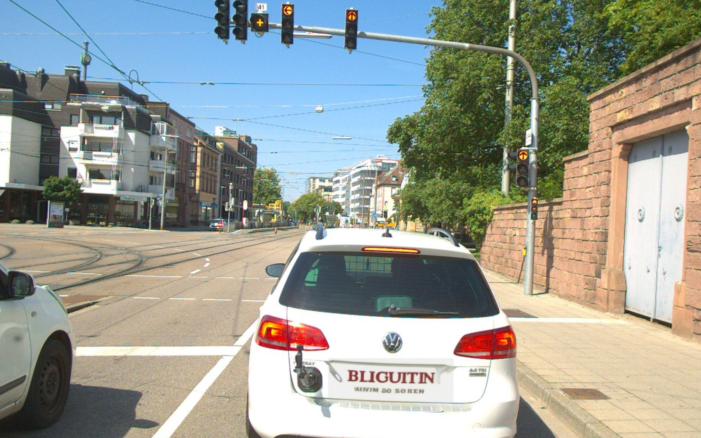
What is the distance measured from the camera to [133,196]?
70.2 metres

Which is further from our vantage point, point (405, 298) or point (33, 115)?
point (33, 115)

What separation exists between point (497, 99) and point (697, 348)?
696 inches

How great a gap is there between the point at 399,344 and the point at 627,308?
9119 mm

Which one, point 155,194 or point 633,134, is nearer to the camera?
point 633,134

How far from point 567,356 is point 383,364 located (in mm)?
4290

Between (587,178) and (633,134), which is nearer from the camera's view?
(633,134)

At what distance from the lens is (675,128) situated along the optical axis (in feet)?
32.0

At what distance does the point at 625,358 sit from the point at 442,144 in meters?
18.9

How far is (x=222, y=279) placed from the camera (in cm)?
1628

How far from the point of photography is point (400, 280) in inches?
148

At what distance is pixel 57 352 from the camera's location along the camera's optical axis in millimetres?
4714

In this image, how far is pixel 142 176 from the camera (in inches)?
2884

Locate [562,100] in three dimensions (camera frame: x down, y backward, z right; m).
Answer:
(-3.55, -20.21, 6.66)

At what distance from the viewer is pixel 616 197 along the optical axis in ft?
37.8

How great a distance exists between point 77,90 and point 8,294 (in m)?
75.4

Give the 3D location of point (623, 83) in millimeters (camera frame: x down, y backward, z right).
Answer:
(-2250, -11173, 4752)

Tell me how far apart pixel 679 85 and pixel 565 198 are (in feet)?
16.7

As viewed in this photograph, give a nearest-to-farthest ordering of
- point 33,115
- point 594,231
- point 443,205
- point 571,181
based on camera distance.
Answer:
point 594,231 → point 571,181 → point 443,205 → point 33,115

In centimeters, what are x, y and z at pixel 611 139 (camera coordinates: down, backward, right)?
(-139, -1171, 475)

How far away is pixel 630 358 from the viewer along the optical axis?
23.3ft

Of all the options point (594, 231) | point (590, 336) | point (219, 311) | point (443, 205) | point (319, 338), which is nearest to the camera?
point (319, 338)

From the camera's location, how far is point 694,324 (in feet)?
28.3
